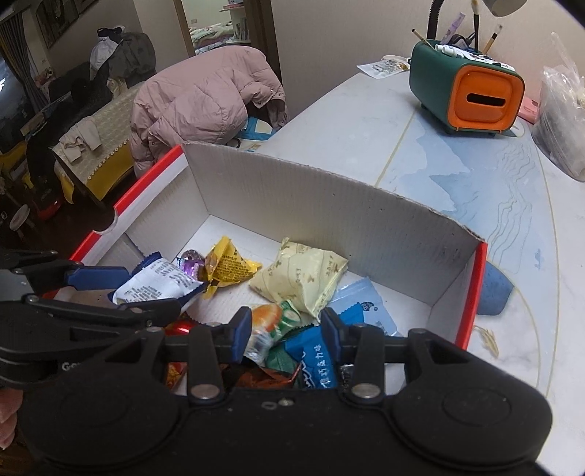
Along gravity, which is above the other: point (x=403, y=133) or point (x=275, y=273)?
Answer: point (x=275, y=273)
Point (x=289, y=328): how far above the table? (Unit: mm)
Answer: 32 millimeters
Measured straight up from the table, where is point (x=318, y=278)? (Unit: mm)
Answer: 42 millimeters
